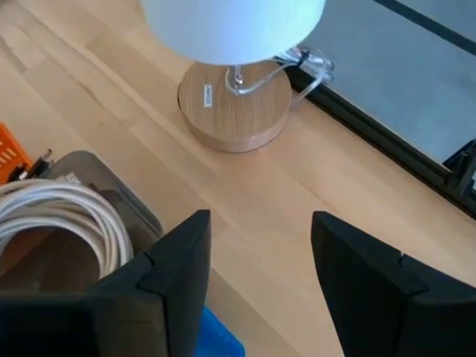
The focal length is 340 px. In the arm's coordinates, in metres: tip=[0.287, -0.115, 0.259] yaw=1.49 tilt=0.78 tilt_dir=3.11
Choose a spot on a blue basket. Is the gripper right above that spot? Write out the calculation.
Blue basket: pixel (214, 336)
Going straight down, the gripper lands at: (255, 291)
Offset right in the image ~ -0.037 m
Offset up in the image ~ -0.042 m
Image right, in the arm's axes = (cos(yaw), sin(yaw)) = (cos(1.49), sin(1.49)) = (0.081, 0.997)
Image up, in the arm's axes = (-sin(yaw), cos(yaw)) = (-0.997, 0.081)
Move = offset right * image right + offset up * image up = -0.037 * (0.081, 0.997) + (-0.042) * (-0.997, 0.081) = (0.039, -0.040) m
Target = tip + move = (0.287, -0.115) + (0.039, -0.040) = (0.326, -0.155) m
Distance to move = sqrt(0.039**2 + (-0.040)**2) = 0.056 m
Lined up (within 0.02 m)? 0.056 >= 0.02, so no
